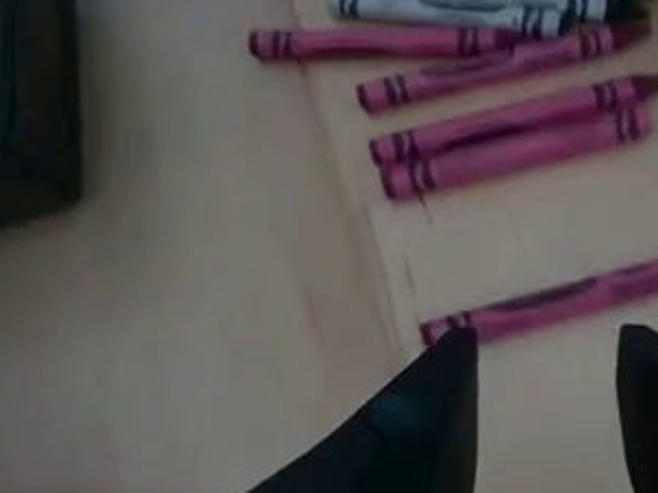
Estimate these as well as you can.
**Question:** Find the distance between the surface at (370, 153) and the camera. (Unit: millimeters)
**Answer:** 212

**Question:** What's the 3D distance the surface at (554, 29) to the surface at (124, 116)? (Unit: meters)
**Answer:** 0.142

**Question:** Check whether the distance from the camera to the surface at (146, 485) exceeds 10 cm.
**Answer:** Yes.

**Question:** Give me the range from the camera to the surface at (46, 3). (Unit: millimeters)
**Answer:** 234

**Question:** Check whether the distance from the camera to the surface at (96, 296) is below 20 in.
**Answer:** Yes.

